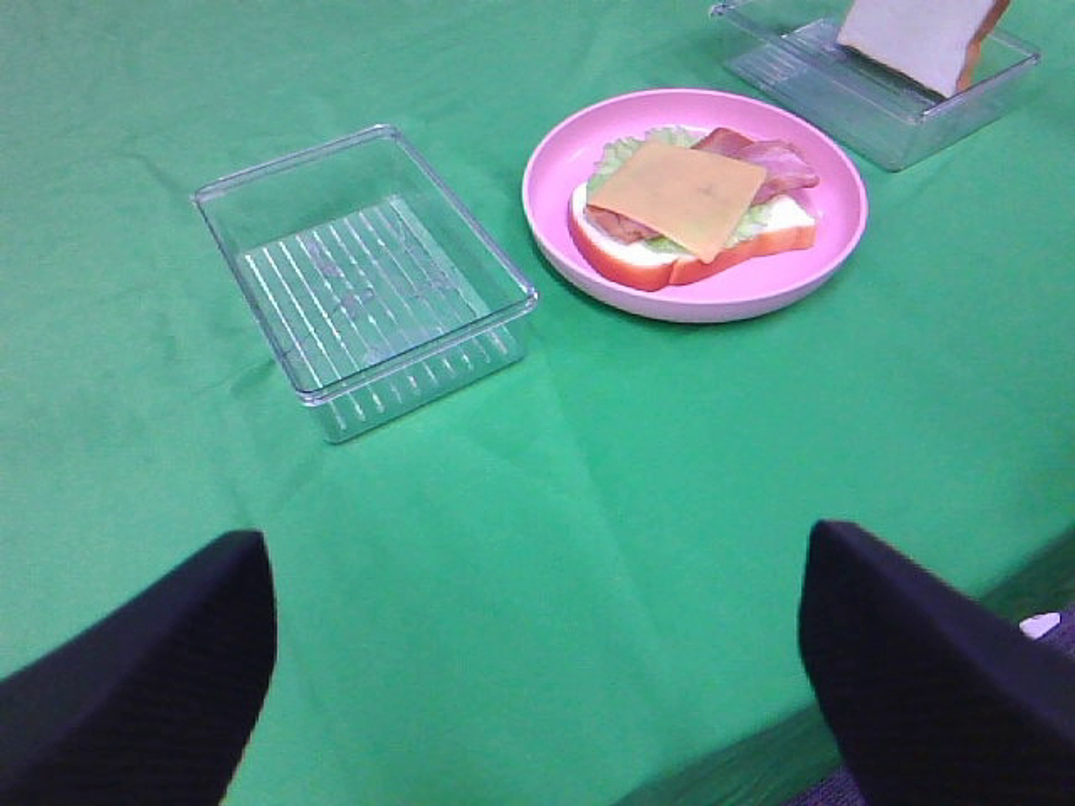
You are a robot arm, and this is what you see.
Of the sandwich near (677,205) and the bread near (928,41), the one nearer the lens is the sandwich.
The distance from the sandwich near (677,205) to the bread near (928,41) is 10 inches.
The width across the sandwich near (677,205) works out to 6 inches.
